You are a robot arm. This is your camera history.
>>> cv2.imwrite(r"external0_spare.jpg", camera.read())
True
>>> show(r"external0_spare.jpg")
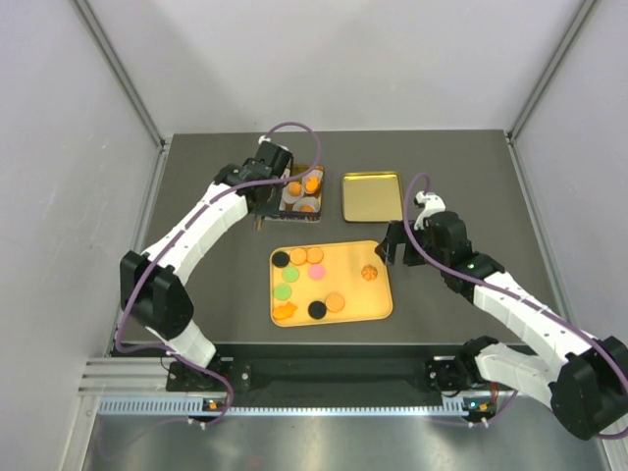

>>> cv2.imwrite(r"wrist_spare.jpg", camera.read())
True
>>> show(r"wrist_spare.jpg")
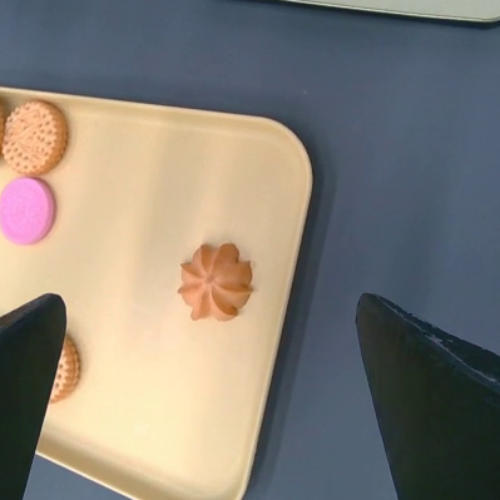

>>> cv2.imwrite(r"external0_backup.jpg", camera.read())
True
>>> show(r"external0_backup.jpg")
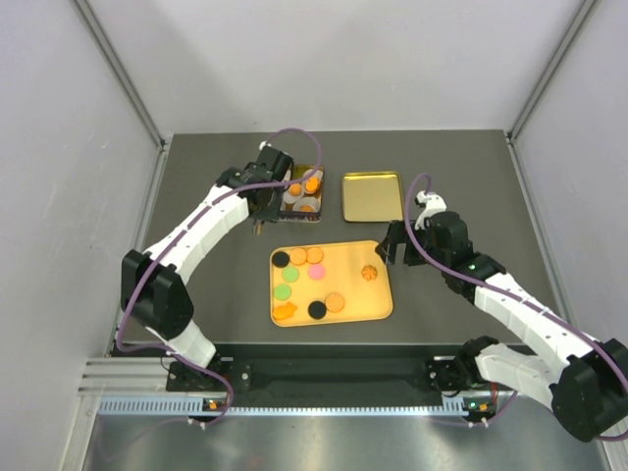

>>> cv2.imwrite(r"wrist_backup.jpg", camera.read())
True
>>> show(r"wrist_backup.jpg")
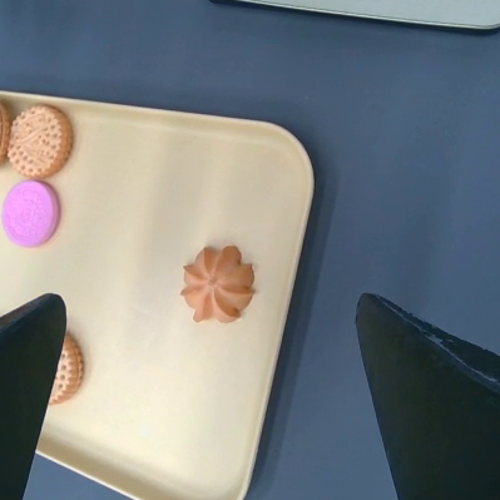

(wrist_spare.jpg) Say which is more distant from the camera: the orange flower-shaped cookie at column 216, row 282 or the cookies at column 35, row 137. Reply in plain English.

When the orange flower-shaped cookie at column 216, row 282 and the cookies at column 35, row 137 are compared by camera distance, the farther is the cookies.

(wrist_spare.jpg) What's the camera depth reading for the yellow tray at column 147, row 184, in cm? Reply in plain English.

The yellow tray at column 147, row 184 lies at roughly 29.3 centimetres from the camera.

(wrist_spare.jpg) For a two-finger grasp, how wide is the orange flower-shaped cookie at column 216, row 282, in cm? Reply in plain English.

The width of the orange flower-shaped cookie at column 216, row 282 is 3.9 centimetres.

